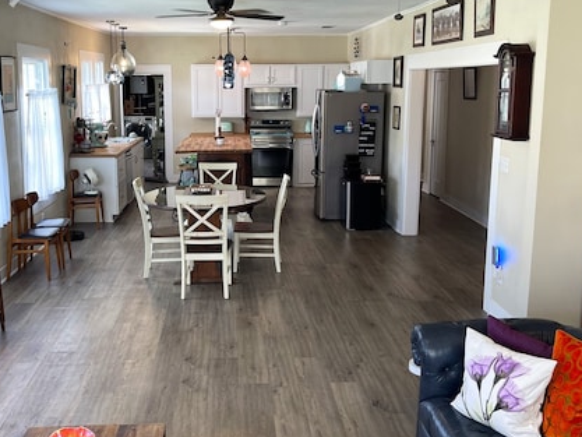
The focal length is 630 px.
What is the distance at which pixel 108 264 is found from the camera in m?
6.36

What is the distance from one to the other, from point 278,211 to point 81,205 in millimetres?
3126

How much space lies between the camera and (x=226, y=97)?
35.0 ft

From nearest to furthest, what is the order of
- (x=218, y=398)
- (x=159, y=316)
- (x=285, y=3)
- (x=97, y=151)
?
(x=218, y=398)
(x=159, y=316)
(x=285, y=3)
(x=97, y=151)

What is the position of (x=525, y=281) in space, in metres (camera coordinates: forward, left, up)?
(4.40, -1.60, -0.43)

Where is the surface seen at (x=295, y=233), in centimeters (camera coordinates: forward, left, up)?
(773, -5, -19)

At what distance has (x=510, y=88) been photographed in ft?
14.0

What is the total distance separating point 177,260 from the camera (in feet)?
18.5

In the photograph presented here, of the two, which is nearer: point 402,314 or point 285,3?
point 402,314

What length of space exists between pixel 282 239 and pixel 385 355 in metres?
3.23

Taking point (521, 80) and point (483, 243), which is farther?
point (483, 243)

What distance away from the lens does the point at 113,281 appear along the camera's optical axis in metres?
5.85

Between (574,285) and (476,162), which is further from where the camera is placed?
(476,162)

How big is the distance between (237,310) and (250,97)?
6.34 m

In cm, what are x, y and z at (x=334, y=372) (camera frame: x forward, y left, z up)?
(412, -28, -99)

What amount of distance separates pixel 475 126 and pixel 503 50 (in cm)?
447

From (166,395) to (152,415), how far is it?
23 centimetres

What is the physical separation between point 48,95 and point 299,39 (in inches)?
208

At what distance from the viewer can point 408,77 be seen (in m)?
7.36

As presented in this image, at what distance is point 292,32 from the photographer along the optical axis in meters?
10.4

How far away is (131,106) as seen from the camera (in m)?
11.2

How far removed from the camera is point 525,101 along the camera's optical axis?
14.0ft

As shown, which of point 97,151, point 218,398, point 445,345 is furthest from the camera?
point 97,151
